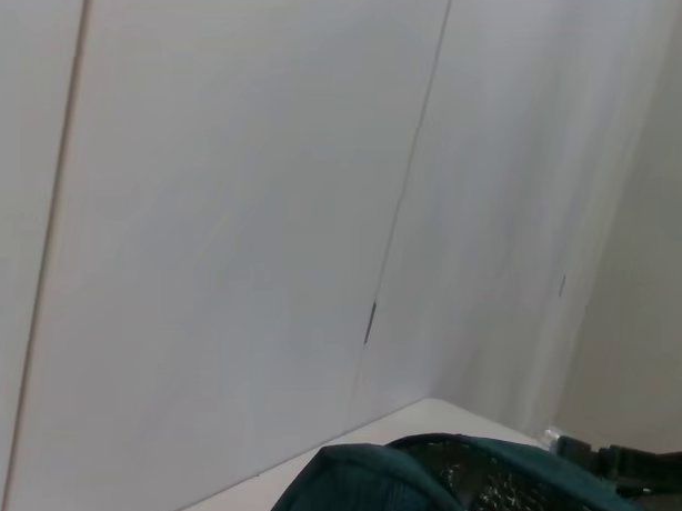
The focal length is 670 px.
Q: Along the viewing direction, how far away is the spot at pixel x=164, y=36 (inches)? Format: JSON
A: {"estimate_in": 14.3}
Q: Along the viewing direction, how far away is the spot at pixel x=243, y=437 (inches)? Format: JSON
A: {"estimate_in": 21.4}
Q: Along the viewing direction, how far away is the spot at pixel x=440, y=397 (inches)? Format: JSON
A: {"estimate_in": 36.2}
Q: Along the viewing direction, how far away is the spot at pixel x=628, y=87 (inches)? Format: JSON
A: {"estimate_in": 51.3}
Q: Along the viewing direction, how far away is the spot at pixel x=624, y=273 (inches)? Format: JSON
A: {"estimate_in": 63.3}
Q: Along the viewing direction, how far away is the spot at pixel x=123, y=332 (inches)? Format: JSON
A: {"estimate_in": 15.8}
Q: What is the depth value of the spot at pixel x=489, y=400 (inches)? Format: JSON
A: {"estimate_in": 44.3}
